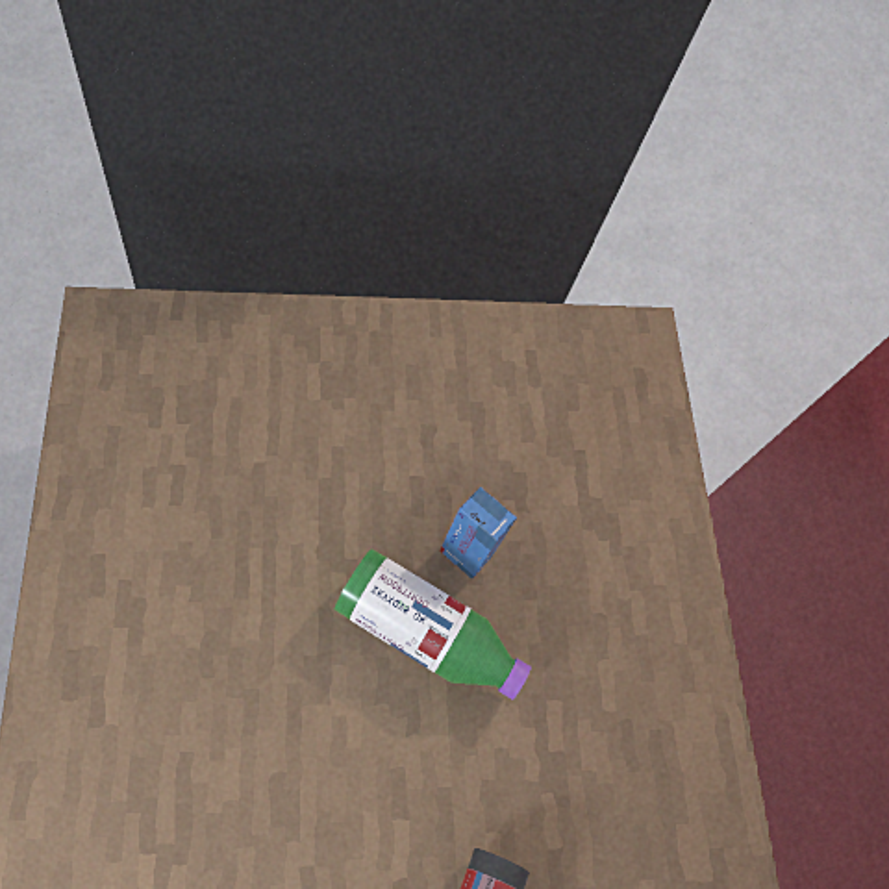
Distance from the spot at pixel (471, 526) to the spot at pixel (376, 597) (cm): 9.3 cm
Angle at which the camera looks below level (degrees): 64 degrees
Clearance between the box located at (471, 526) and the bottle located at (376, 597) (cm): 3.4 cm
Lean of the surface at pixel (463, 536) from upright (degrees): 0 degrees
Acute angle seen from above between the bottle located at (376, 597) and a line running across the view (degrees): 30 degrees
